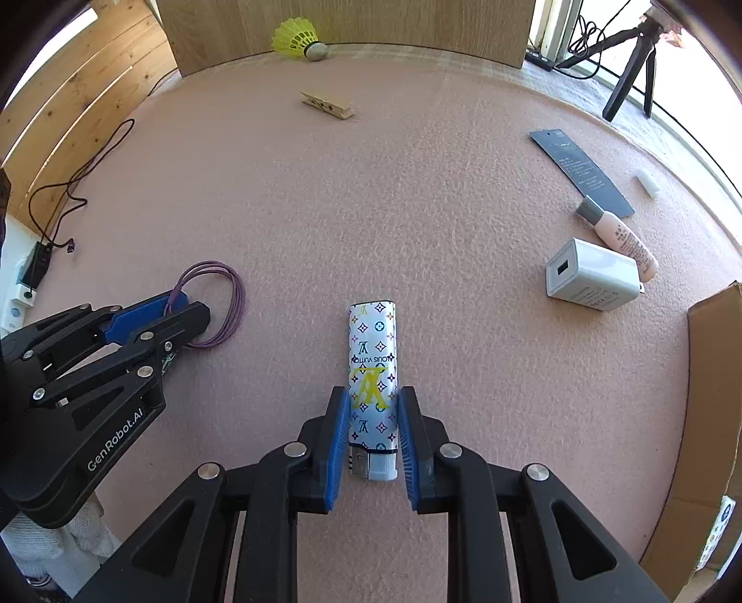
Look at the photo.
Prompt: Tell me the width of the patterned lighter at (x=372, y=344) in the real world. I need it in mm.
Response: 20 millimeters

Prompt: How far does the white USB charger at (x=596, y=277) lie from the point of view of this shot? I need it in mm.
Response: 104 millimeters

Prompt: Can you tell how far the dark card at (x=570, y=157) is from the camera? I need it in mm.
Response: 161 millimeters

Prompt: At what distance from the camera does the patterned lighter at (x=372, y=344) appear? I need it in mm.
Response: 122 millimeters

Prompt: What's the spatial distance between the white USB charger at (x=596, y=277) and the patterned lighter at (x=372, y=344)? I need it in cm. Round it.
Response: 11 centimeters

